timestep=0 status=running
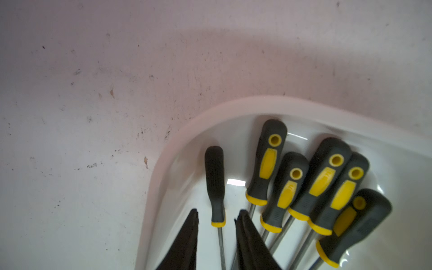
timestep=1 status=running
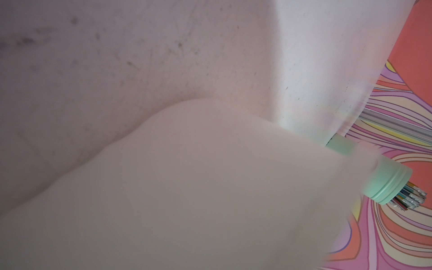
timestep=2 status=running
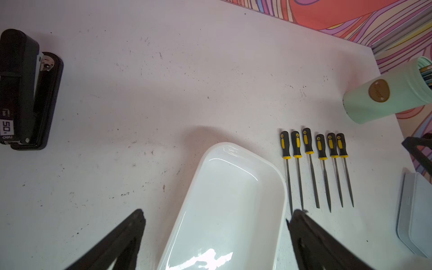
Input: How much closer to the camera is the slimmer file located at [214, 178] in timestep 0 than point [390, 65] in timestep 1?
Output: 33.5 centimetres
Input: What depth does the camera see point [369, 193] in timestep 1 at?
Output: 36.2 centimetres
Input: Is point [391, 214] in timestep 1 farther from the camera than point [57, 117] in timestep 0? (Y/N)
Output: Y
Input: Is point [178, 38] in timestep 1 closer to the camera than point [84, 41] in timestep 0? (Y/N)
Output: Y
